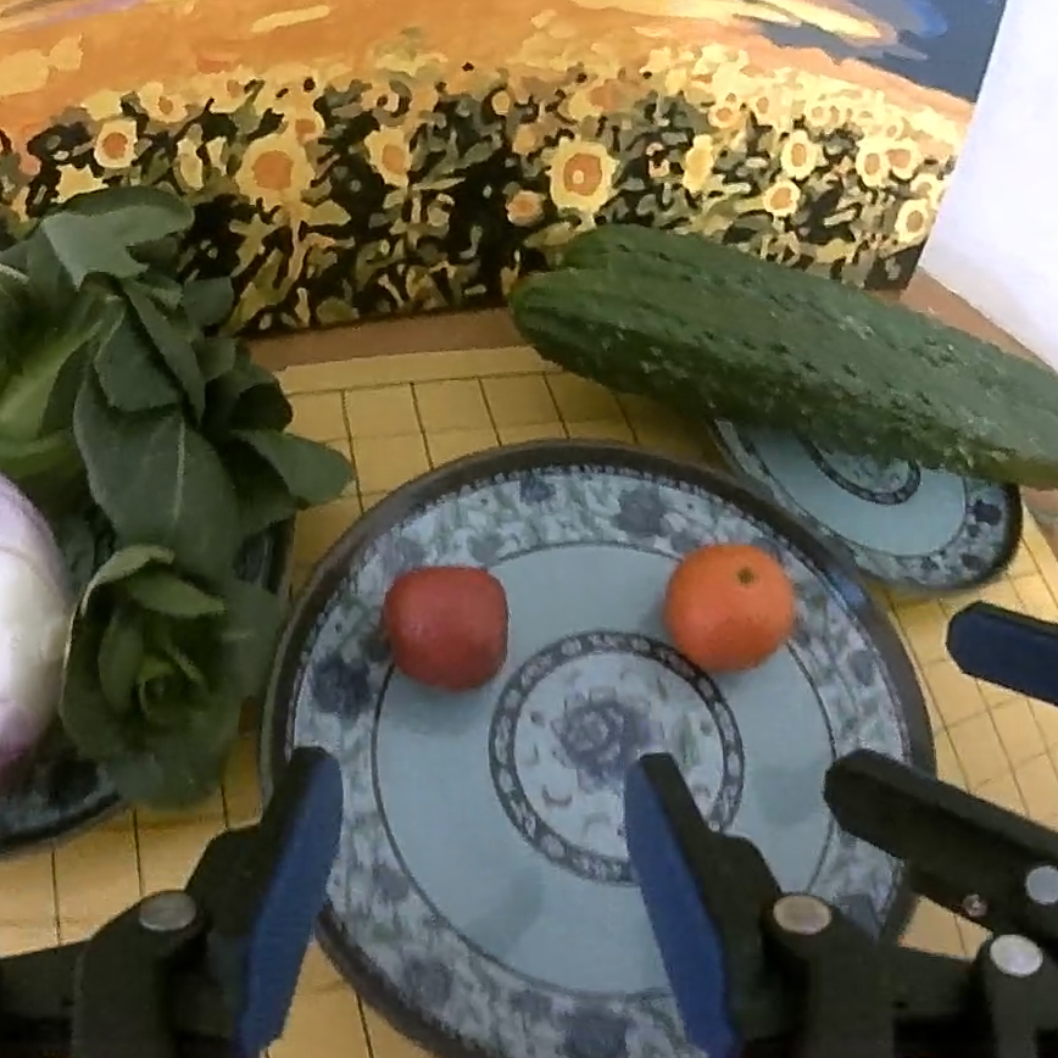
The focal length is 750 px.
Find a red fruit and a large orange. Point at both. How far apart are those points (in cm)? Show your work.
Red fruit: pixel (444, 617), depth ≈ 16.7 cm
Large orange: pixel (728, 600), depth ≈ 17.9 cm
Difference across the image ≈ 7.0 cm
Depth difference = 17.9 − 16.7 = 1.2 cm
Distance = √(difference across the image² + depth difference²) = √(7.0² + 1.2²) = 7.1 cm
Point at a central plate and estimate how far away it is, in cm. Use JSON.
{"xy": [484, 908], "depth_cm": 15.8}
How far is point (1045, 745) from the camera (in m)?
0.20
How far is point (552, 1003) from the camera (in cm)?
14.6
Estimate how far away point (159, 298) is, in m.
0.16
